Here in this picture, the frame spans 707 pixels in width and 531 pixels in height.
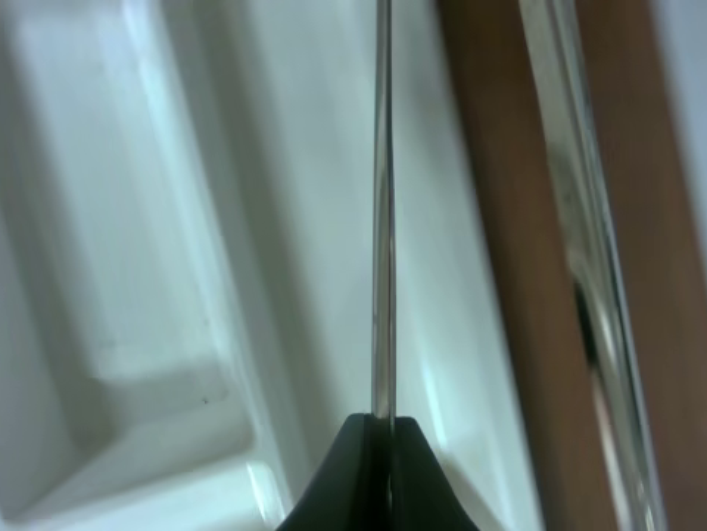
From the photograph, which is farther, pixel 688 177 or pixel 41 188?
pixel 688 177

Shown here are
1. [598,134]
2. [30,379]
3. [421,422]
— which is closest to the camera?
[30,379]

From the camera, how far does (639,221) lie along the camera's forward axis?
0.306 metres

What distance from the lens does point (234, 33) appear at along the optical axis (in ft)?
0.815

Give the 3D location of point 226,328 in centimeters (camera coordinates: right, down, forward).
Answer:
(-6.3, 3.1, 24.4)

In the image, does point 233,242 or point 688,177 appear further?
point 688,177

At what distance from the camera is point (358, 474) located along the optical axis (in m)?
0.069

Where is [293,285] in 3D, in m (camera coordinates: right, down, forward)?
(-0.031, 0.010, 0.255)

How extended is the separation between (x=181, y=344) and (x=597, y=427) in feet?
0.850

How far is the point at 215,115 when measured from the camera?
247 mm

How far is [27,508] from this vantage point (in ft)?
0.638

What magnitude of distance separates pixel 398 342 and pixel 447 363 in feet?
0.094

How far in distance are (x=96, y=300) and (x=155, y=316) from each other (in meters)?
0.027

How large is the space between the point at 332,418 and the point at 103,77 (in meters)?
0.206

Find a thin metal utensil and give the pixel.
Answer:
(382,221)

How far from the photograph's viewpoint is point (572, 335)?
297mm

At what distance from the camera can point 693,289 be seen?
1.036ft

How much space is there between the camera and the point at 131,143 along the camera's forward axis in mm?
237
